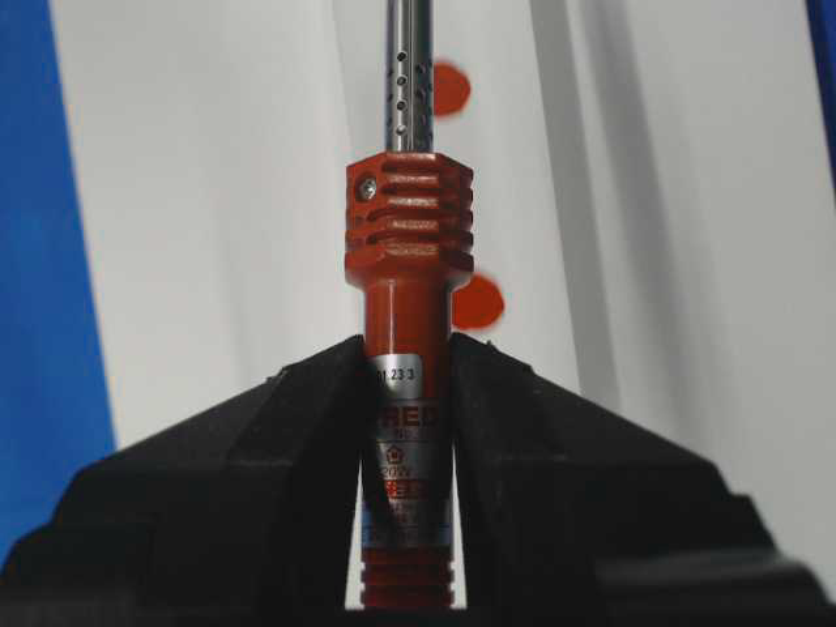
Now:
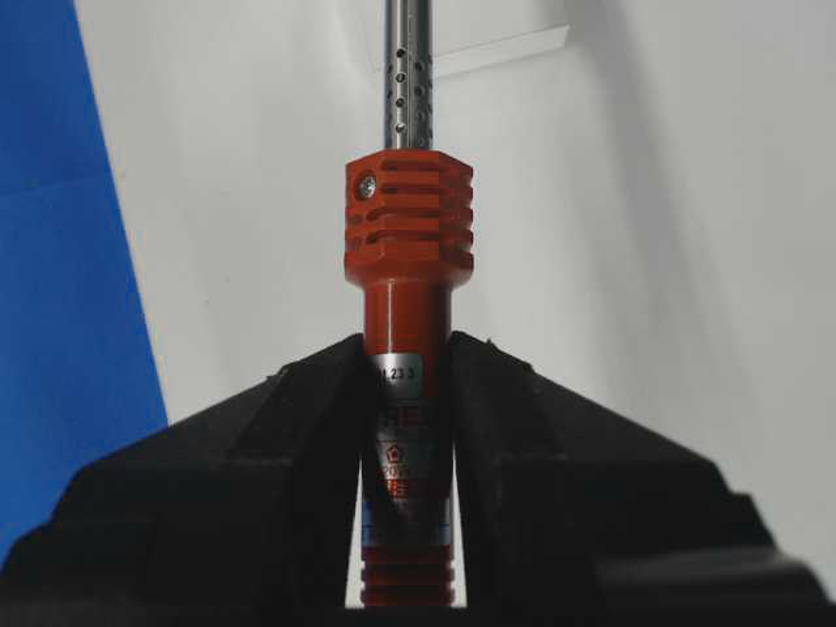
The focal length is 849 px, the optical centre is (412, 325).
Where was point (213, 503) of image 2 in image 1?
on the gripper
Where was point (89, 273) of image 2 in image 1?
hidden
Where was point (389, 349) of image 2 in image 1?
moved
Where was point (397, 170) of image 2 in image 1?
moved
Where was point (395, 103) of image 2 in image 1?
moved
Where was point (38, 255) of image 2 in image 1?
hidden
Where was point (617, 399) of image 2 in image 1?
out of view
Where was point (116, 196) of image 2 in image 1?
hidden
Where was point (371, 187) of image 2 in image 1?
moved
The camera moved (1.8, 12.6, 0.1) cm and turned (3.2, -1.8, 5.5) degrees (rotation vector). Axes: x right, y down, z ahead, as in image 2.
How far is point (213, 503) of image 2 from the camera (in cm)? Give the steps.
In image 1: it moves with the camera, so can't triangulate
Depth by eye ≈ 7.9 cm
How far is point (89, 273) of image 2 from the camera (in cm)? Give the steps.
In image 1: hidden, so can't triangulate
Depth by eye ≈ 26.2 cm
